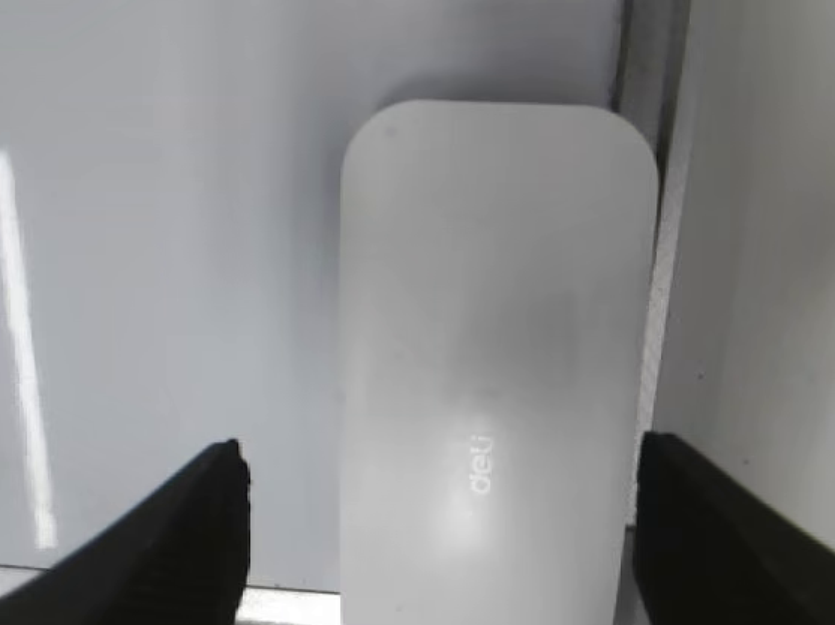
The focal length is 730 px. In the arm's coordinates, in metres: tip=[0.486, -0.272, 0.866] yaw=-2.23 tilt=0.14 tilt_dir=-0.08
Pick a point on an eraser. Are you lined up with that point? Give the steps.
Eraser: pixel (486, 375)
Where the gripper would land: (447, 408)
Gap right in the image ≈ 0.008 m
Gap up in the image ≈ 0.008 m
Image right, in the arm's axes = (cos(yaw), sin(yaw)) = (cos(-2.23), sin(-2.23)) = (-0.612, -0.790)
Image up, in the arm's axes = (-sin(yaw), cos(yaw)) = (0.790, -0.612)
Move = gap right × image right + gap up × image up = 0.008 × (-0.612, -0.790) + 0.008 × (0.790, -0.612) = (0.001, -0.011) m
New position = tip + move = (0.486, -0.272) + (0.001, -0.011) = (0.487, -0.283) m
Length of the move = √(0.001² + (-0.011)²) = 0.011 m
Lined up (within 0.02 m)? 0.011 < 0.02, so yes
